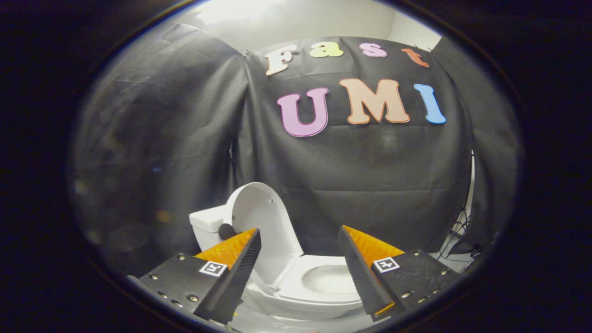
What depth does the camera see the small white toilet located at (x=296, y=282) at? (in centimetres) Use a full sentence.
The small white toilet located at (x=296, y=282) lies at roughly 42.9 cm from the camera.
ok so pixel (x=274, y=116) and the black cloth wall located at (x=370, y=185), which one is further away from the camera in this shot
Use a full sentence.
For pixel (x=274, y=116) versus the black cloth wall located at (x=370, y=185), the deeper object is pixel (x=274, y=116).
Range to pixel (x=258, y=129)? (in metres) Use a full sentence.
Pixel (x=258, y=129) has a depth from the camera of 0.940 m.
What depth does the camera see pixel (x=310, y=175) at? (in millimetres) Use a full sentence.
From where the picture was taken, pixel (x=310, y=175) is about 863 mm away.
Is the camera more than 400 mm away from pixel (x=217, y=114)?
yes
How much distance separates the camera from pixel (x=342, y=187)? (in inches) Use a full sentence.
Seen from the camera, pixel (x=342, y=187) lies at a depth of 31.6 in.
